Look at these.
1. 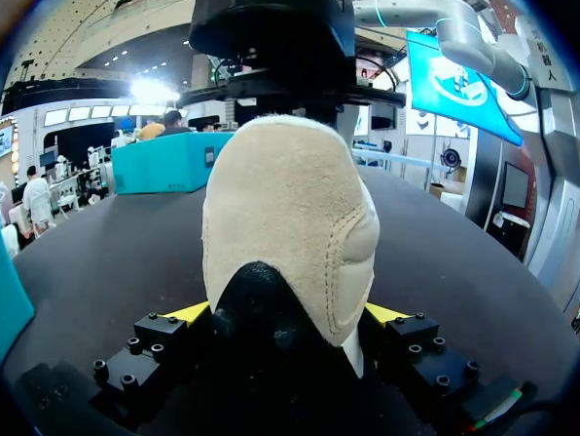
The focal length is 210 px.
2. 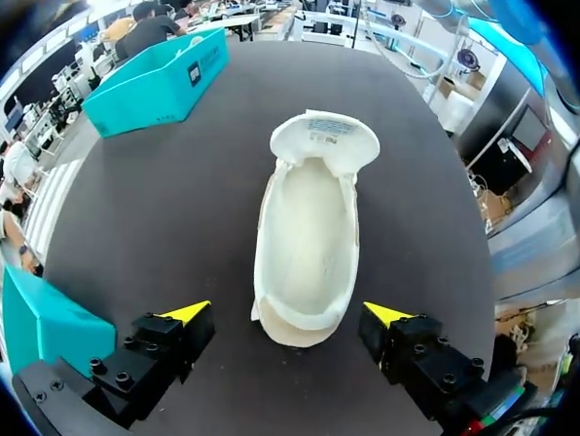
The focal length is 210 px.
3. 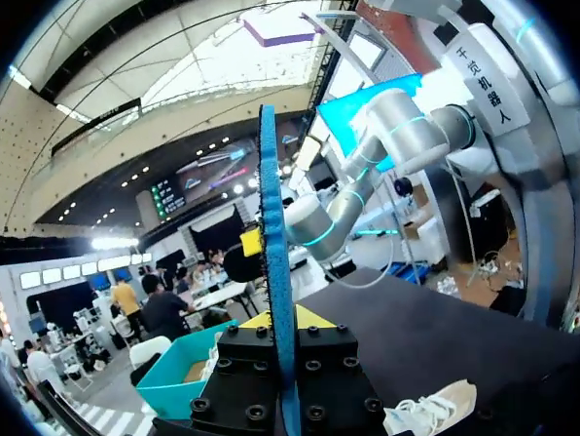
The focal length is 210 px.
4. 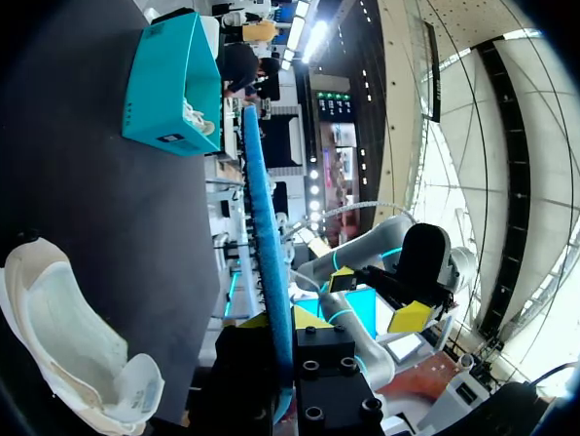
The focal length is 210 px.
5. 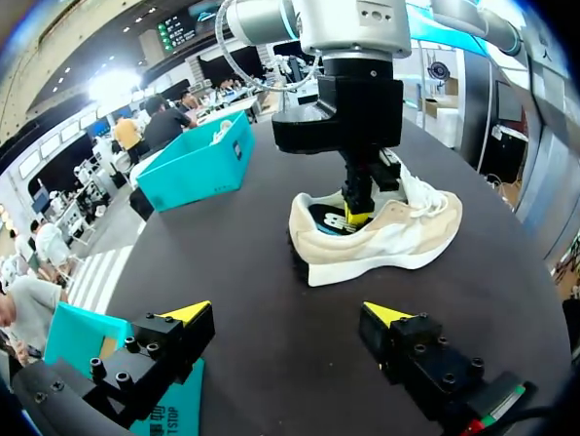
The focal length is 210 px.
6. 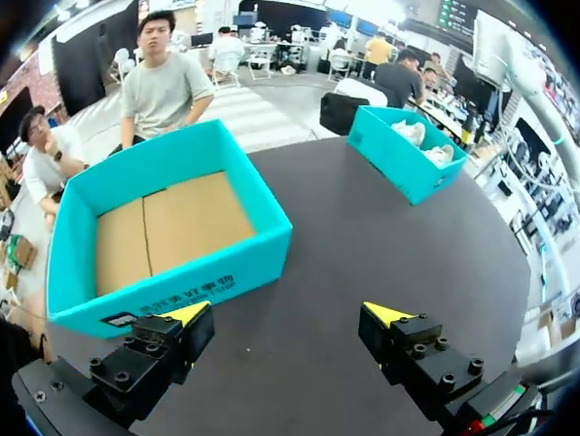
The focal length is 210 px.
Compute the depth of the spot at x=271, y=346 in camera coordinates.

Roughly 10.4 inches

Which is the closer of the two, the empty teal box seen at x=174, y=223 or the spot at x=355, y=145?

The empty teal box seen at x=174, y=223

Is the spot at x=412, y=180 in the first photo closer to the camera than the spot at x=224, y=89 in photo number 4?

Nope

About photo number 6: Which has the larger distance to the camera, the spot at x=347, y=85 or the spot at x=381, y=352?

The spot at x=347, y=85

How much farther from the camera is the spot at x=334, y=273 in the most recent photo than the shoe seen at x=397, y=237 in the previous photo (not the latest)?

5.0 inches

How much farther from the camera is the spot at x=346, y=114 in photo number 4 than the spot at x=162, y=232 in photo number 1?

237.6 inches

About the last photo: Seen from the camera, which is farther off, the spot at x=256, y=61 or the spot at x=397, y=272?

The spot at x=256, y=61

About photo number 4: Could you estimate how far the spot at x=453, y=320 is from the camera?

Roughly 72.8 inches

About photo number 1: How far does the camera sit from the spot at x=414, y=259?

Roughly 8.0 inches

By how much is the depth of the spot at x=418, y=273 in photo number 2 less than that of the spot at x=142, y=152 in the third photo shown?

160.5 inches

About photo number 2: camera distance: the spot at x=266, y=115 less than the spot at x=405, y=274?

Nope

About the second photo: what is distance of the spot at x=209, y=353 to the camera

Roughly 7.5 inches

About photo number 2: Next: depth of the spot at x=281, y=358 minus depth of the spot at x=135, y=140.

Roughly -6.0 inches

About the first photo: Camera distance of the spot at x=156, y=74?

Roughly 168.3 inches

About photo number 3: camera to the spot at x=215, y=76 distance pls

Roughly 162.3 inches

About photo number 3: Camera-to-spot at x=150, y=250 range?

Roughly 232.4 inches

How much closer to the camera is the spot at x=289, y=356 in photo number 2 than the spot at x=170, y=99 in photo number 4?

3.2 inches

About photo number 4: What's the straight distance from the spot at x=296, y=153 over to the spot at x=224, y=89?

Roughly 193.5 inches

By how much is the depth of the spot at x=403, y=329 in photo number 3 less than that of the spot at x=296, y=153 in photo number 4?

236.8 inches

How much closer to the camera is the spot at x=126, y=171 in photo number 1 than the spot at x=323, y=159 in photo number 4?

238.9 inches

